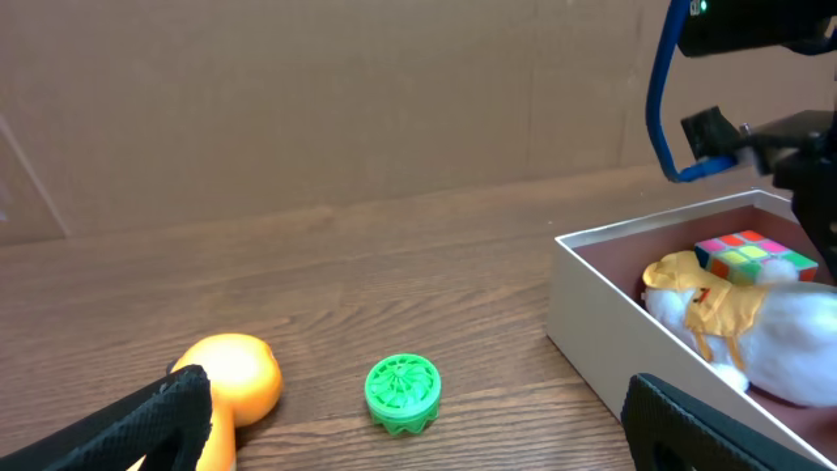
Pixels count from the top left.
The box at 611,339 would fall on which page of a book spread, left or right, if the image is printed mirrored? left
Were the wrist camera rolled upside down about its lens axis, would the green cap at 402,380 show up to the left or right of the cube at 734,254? right
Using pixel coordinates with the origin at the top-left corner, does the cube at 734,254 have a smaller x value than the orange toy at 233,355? no
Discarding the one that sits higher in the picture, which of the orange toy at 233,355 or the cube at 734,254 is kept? the orange toy
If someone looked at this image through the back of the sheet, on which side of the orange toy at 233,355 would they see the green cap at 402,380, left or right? left
